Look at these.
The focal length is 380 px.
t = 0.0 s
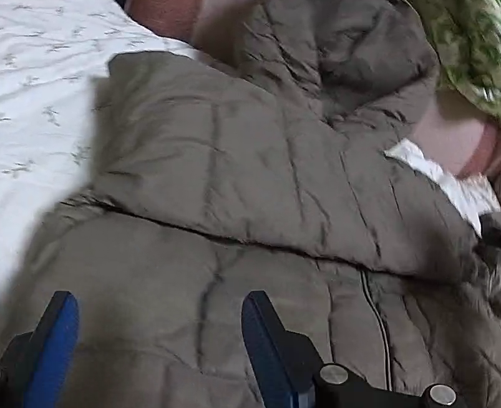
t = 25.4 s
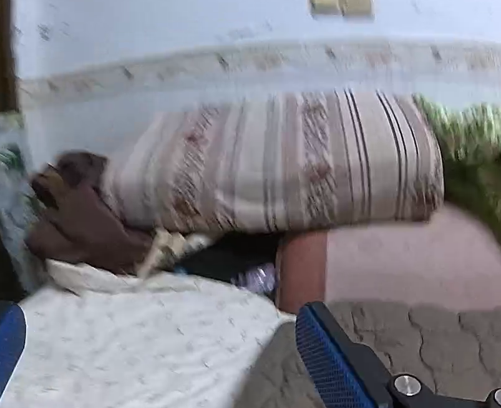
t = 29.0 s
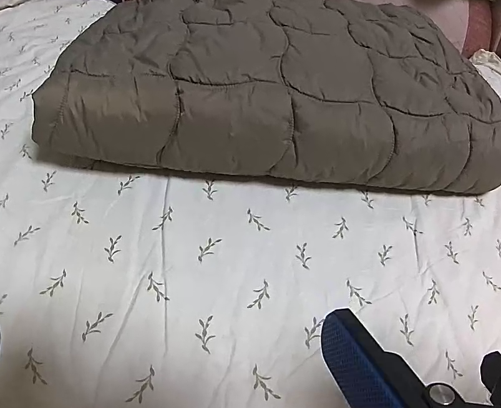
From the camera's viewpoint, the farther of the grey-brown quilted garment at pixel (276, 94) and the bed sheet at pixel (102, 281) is the grey-brown quilted garment.
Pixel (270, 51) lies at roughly 0.332 m from the camera.
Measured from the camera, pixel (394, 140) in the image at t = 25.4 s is 0.746 m away.
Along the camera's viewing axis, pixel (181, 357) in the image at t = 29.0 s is 0.239 m out.
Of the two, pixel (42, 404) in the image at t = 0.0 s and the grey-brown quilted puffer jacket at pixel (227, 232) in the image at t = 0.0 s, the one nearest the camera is pixel (42, 404) in the image at t = 0.0 s.
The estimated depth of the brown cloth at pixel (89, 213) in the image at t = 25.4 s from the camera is 0.824 m.
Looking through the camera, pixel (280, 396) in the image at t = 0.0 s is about 0.080 m away.
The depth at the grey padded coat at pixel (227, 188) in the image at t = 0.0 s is 0.253 m.
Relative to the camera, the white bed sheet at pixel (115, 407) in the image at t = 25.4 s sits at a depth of 0.468 m.
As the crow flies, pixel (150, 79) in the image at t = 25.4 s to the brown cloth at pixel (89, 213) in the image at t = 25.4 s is 0.464 m.
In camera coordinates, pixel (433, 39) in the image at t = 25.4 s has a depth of 0.886 m.
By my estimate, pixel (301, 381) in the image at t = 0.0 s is 0.080 m from the camera.
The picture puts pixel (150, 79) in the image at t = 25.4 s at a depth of 1.060 m.
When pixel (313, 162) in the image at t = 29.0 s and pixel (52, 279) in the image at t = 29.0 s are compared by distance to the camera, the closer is pixel (52, 279) in the image at t = 29.0 s.
